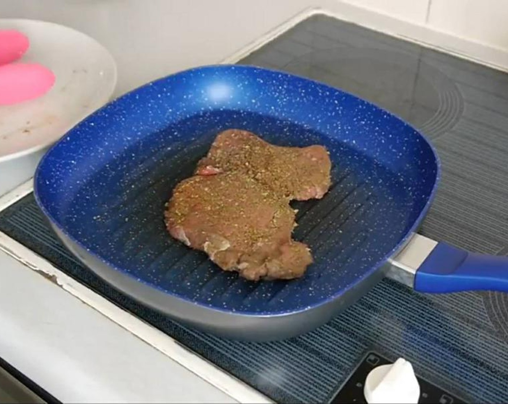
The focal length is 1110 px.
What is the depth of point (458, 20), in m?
1.13
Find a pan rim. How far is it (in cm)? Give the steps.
Pixel: (228, 311)
Opposite edges: (36, 201), (433, 201)
Size in the image = 433 - 36 = 397 px
Real size ~ 27.1 cm
Distance from the camera = focal length * real size / size in the image = 1110 * 27.1 / 397 = 75.8 cm
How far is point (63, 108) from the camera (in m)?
0.96
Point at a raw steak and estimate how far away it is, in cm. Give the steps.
Pixel: (249, 204)
Opposite edges: (188, 245), (327, 152)
Size in the image = sqrt((327 - 188)**2 + (245 - 152)**2) = 167 px
Real size ~ 12.6 cm
Distance from the camera = focal length * real size / size in the image = 1110 * 12.6 / 167 = 83.7 cm
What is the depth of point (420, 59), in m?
1.11
